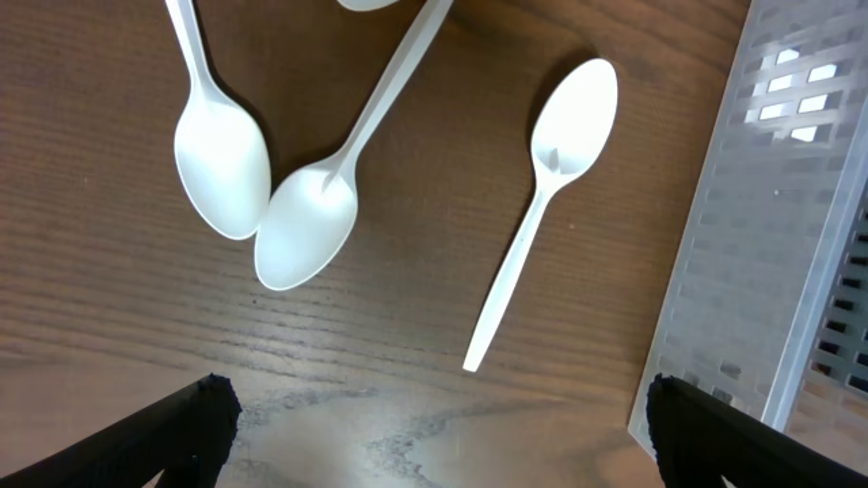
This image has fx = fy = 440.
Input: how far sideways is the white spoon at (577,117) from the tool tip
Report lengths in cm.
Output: right by 7.0
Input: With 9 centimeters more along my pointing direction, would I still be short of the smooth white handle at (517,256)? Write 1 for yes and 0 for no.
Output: 1
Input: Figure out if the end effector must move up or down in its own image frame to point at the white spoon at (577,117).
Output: up
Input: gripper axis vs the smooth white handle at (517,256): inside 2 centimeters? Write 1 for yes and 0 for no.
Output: 0
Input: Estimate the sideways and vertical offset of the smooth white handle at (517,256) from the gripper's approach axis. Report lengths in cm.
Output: right by 4.2, down by 3.6
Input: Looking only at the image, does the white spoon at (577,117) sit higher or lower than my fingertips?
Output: higher
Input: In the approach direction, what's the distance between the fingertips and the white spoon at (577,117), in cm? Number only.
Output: 15.3
